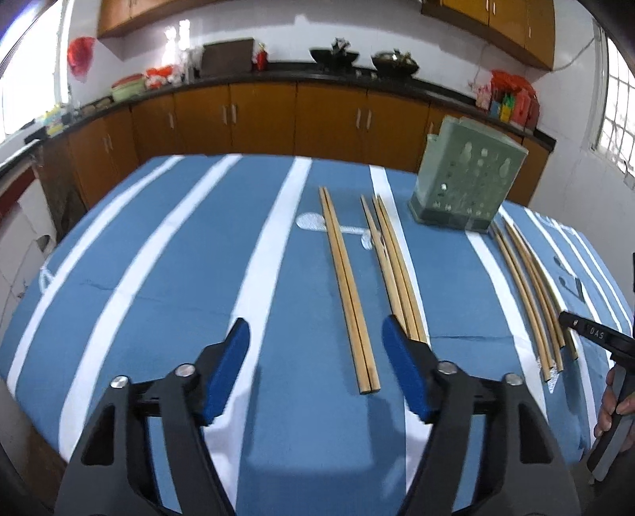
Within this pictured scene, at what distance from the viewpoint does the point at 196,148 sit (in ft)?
4.299

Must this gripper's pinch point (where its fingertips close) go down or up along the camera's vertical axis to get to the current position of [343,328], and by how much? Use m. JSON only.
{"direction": "down", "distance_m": 0.020}

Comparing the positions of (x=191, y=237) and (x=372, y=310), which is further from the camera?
(x=191, y=237)

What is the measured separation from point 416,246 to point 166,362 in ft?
0.892

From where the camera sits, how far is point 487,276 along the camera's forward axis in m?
0.239

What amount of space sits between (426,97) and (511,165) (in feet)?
4.015

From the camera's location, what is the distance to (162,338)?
0.157 m

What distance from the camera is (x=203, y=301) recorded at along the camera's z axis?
7.41 inches

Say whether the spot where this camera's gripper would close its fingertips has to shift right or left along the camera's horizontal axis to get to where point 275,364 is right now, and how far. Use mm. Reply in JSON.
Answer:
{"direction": "left", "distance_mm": 28}

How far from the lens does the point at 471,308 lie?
0.204m

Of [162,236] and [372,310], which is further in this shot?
[162,236]

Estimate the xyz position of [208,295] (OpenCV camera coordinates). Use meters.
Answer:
(-0.092, 0.032, 0.194)

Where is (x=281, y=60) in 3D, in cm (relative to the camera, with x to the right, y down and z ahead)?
(-26.0, -145.0, 135.6)

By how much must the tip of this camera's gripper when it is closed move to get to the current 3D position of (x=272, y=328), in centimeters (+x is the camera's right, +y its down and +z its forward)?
(-3.3, 1.8, 4.7)

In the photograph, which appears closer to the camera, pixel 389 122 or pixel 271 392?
pixel 271 392

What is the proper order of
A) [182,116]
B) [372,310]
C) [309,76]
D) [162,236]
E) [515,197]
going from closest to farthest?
[372,310], [162,236], [309,76], [182,116], [515,197]

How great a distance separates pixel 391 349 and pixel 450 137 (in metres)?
0.236

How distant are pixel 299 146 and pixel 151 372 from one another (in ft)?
4.629

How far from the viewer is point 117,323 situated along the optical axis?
0.512 feet

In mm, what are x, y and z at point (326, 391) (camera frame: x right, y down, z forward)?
(6, 89, 146)

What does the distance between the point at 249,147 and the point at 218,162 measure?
108.6 centimetres

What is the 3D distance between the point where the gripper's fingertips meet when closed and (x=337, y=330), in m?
0.058

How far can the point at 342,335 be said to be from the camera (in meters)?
0.180

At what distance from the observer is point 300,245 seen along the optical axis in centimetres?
24.9

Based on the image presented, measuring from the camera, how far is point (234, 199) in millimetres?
305

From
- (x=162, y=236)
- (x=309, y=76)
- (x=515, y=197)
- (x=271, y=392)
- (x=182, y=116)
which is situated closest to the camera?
(x=271, y=392)

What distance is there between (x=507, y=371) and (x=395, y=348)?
0.162 m
